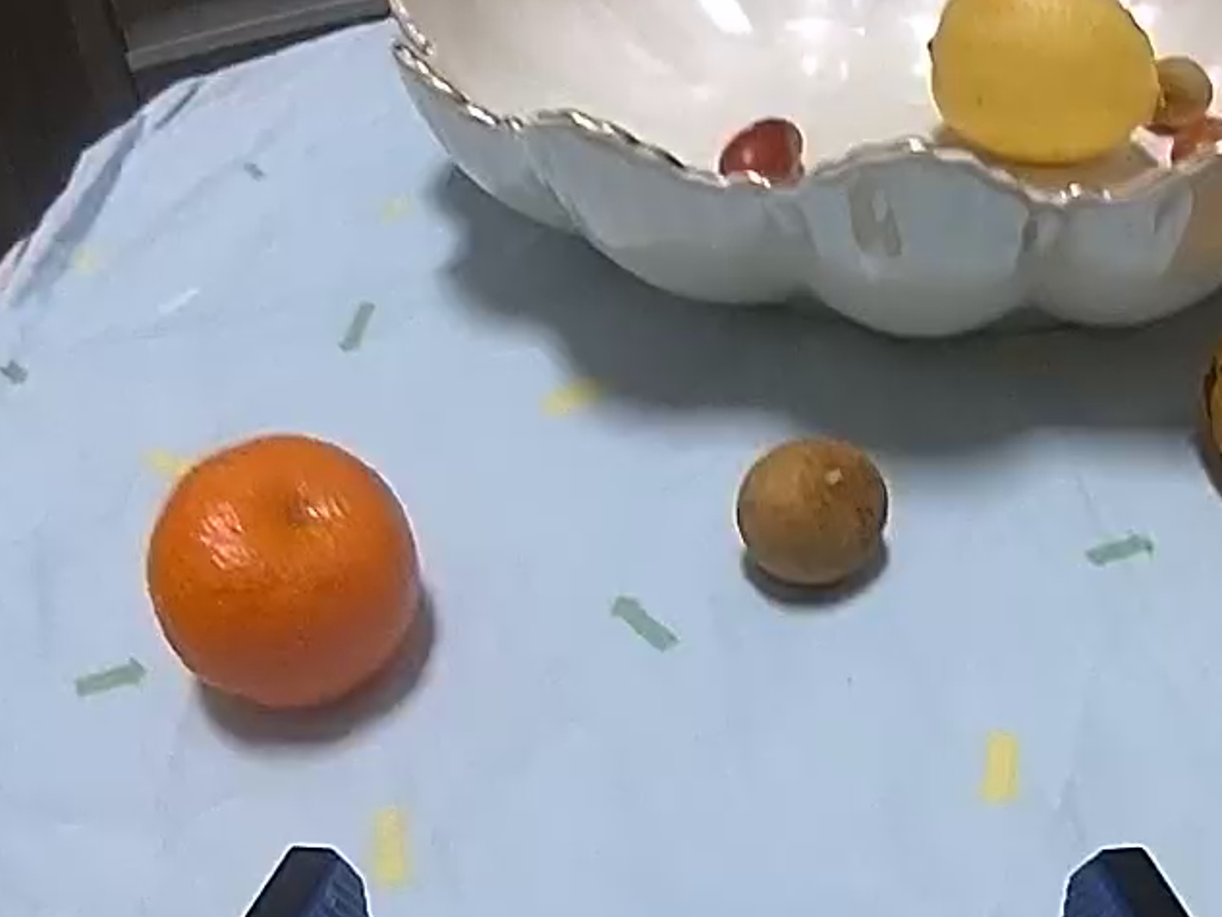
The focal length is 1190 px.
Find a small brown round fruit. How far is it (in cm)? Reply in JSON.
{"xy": [807, 502], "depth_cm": 20.0}
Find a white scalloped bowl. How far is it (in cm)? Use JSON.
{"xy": [583, 58], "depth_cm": 33.9}
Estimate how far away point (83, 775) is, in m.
0.186
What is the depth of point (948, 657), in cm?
19.8
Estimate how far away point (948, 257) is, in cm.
20.6
